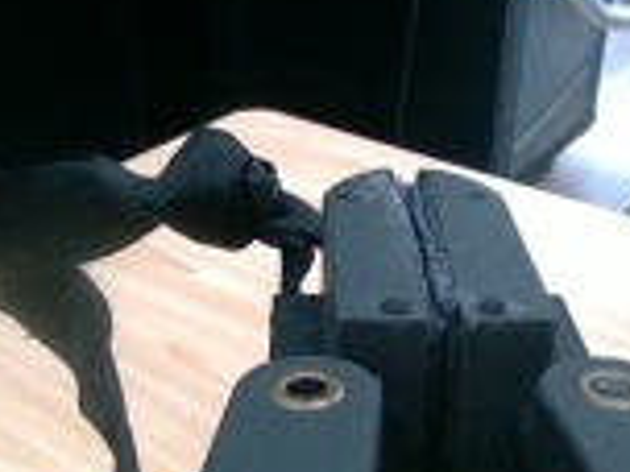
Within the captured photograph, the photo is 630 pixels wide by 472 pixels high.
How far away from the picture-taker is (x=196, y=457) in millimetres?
351

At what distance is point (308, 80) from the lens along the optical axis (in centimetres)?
151.4

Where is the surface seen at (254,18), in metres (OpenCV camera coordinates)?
(-0.098, -0.359, 1.475)

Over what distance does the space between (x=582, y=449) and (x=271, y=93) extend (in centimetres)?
152.0

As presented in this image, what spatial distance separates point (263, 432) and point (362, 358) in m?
0.018

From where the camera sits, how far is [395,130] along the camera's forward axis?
1455 millimetres

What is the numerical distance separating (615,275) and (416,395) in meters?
0.405

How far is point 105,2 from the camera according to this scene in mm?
1341

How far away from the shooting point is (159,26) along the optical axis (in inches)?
56.68

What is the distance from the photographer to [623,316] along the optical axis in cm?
43.0

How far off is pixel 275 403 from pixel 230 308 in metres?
0.371

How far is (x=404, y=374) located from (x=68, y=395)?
32.5cm

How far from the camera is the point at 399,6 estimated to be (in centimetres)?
135.5

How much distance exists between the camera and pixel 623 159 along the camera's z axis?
6.896ft

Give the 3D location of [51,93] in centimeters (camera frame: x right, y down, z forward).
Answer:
(-38.4, -21.0, 131.7)

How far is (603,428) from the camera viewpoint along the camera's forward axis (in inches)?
2.66

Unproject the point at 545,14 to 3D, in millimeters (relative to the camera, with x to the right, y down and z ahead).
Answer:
(424, -410, 1639)
